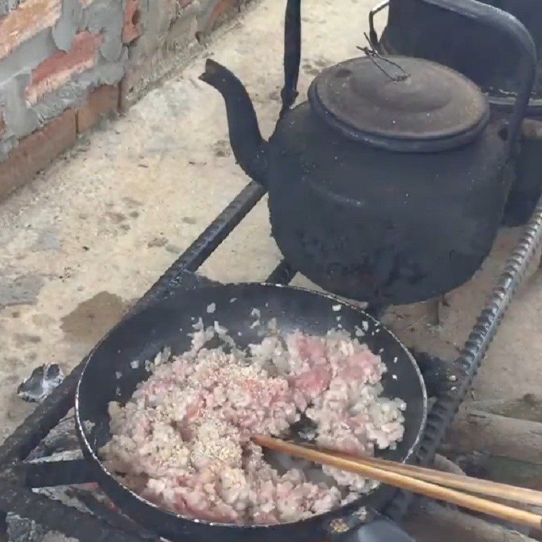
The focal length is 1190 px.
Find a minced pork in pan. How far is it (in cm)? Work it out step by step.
Location: (244, 404)
Opposite edges: (103, 453), (398, 399)
Span in the image = √((398 − 103)² + (453 − 399)²) = 300 px
Real span ≈ 22.6 cm
Depth = focal length × real span ÷ span in the image = 1190 × 22.6 ÷ 300 = 89.6 cm
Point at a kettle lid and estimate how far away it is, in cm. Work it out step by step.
Location: (400, 103)
Opposite edges: (309, 91), (488, 115)
Span in the image = √((488 − 309)² + (115 − 91)²) = 181 px
Real span ≈ 14.4 cm
Depth = focal length × real span ÷ span in the image = 1190 × 14.4 ÷ 181 = 94.7 cm
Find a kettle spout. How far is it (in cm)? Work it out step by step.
Location: (240, 121)
Opposite edges: (210, 59), (264, 183)
Span in the image = √((264 − 210)² + (183 − 59)²) = 135 px
Real span ≈ 11.6 cm
Depth = focal length × real span ÷ span in the image = 1190 × 11.6 ÷ 135 = 102.3 cm
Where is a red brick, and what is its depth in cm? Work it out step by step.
Location: (63, 66)
Opposite edges: (25, 96), (101, 36)
Span in the image = √((101 − 25)² + (96 − 36)²) = 97 px
Real span ≈ 10.7 cm
Depth = focal length × real span ÷ span in the image = 1190 × 10.7 ÷ 97 = 131.3 cm
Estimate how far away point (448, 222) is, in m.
0.95
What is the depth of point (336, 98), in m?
0.96
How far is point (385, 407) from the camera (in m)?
0.91
